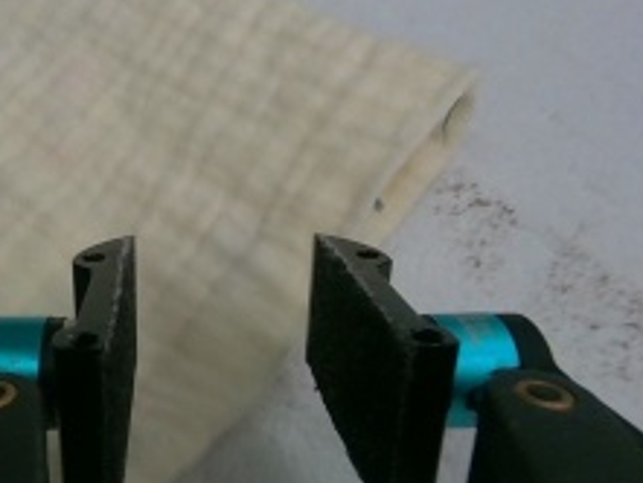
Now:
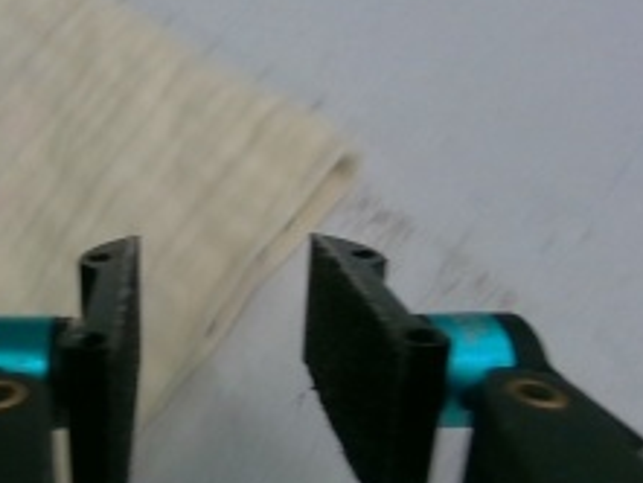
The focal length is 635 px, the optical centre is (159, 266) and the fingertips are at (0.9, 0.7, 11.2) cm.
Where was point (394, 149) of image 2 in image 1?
[495, 123]
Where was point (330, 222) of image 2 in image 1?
[423, 205]
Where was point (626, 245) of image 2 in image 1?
out of view
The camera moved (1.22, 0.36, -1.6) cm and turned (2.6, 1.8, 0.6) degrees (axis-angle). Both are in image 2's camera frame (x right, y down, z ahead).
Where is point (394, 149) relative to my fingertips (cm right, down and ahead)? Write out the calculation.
In image 1: (495, 123)
Lens distortion: small
Without the rotation = (495, 123) rotated by (-2.6, -1.8, -0.6) degrees = (466, 152)
Shift in x = 466 - 394 = 72 px
Pixels from centre = 466 - 159 = 307 px
Depth = (focal length * move right - pixels from centre * move ahead) / shift = (635 * 1.22 - 307 * (-1.6)) / 72 = (774.7 - (-491.2)) / 72 = 1265.9 / 72 = 17.6 cm
Right of the camera = (x - centre x) * depth / focal length = (394 - 159) * 17.6 / 635 = 6.5 cm
Down from the camera = (y - centre y) * depth / focal length = (149 - 266) * 17.6 / 635 = -3.2 cm
Offset = (right, down, depth) - fingertips = (6.5, -3.2, 17.6) - (0.9, 0.7, 11.2) = (5.6, -3.9, 6.4) cm
Would the fingertips close on that exact spot? no
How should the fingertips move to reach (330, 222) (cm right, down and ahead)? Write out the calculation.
In image 1: (423, 205)
Lens distortion: small
Without the rotation = (423, 205) rotated by (-2.6, -1.8, -0.6) degrees = (399, 232)
Shift in x = 399 - 330 = 69 px
Pixels from centre = 399 - 159 = 240 px
Depth = (focal length * move right - pixels from centre * move ahead) / shift = (635 * 1.22 - 240 * (-1.6)) / 69 = (774.7 - (-384)) / 69 = 1158.7 / 69 = 16.8 cm
Right of the camera = (x - centre x) * depth / focal length = (330 - 159) * 16.8 / 635 = 4.5 cm
Down from the camera = (y - centre y) * depth / focal length = (222 - 266) * 16.8 / 635 = -1.2 cm
Offset = (right, down, depth) - fingertips = (4.5, -1.2, 16.8) - (0.9, 0.7, 11.2) = (3.6, -1.9, 5.6) cm
Would the fingertips close on that exact spot? no
